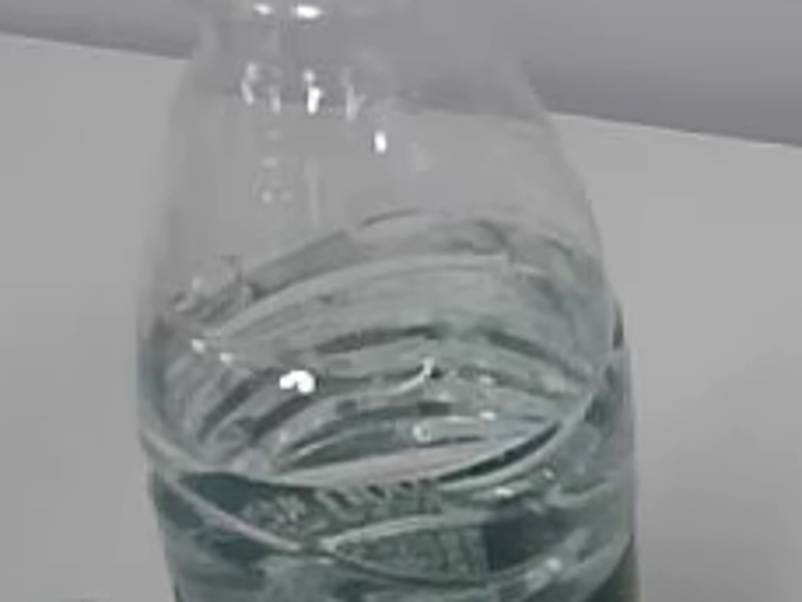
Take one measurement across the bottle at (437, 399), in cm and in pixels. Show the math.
Real size: about 6.0 cm
Edges: (140, 429), (628, 380)
Size in pixels = sqrt((628 - 140)^2 + (429 - 380)^2) = 490 px
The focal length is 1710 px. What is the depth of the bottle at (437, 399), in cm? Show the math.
Distance from the camera = focal length * real size / size in pixels = 1710 * 6.0 / 490 = 20.9 cm
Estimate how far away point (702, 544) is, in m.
0.35
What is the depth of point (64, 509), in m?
0.36
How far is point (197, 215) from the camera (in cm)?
19.7
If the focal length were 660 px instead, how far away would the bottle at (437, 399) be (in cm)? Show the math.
Distance from the camera = focal length * real size / size in pixels = 660 * 6.0 / 490 = 8.1 cm
